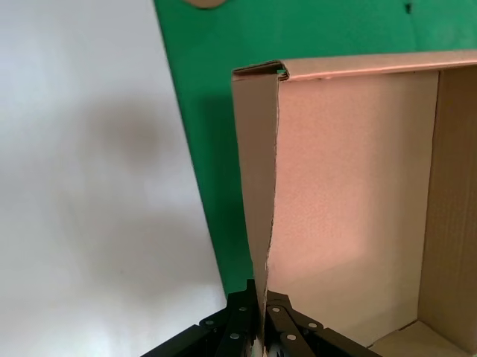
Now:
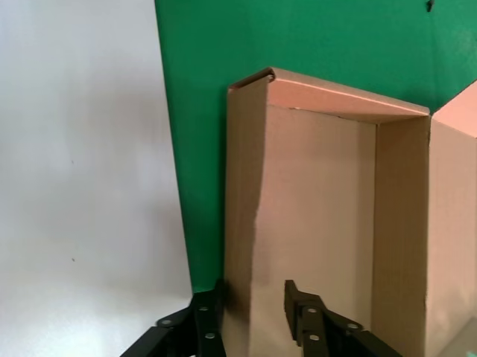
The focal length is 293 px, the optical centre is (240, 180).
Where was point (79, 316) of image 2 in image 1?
[132, 320]
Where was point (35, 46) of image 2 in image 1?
[75, 100]
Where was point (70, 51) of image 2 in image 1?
[102, 100]
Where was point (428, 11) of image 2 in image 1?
[407, 13]
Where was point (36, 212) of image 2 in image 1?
[90, 235]
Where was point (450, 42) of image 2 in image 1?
[434, 38]
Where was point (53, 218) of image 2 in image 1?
[103, 239]
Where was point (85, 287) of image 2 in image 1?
[135, 295]
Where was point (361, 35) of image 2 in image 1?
[347, 46]
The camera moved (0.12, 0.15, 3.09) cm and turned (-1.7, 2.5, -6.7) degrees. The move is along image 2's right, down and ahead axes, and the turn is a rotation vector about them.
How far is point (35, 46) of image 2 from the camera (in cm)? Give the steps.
Same point in image 1: (75, 100)
Lens distortion: small
Corrected for the turn = (75, 100) rotated by (1.7, -2.5, 6.7) degrees = (68, 68)
Disparity in x = 68 − 35 = 33 px
Pixels from centre = 68 − 240 = -172 px
Depth = (focal length × move right − pixels from centre × move ahead) / disparity = (293 × 0.12 − (-172) × 3.09) / 33 = (35.16 − (-531.48)) / 33 = 566.64 / 33 = 17.2 cm
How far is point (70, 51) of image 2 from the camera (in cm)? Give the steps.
Same point in image 1: (102, 100)
Lens distortion: small
Corrected for the turn = (102, 100) rotated by (1.7, -2.5, 6.7) degrees = (96, 72)
Disparity in x = 96 − 70 = 26 px
Pixels from centre = 96 − 240 = -144 px
Depth = (focal length × move right − pixels from centre × move ahead) / disparity = (293 × 0.12 − (-144) × 3.09) / 26 = (35.16 − (-444.96)) / 26 = 480.12 / 26 = 18.5 cm
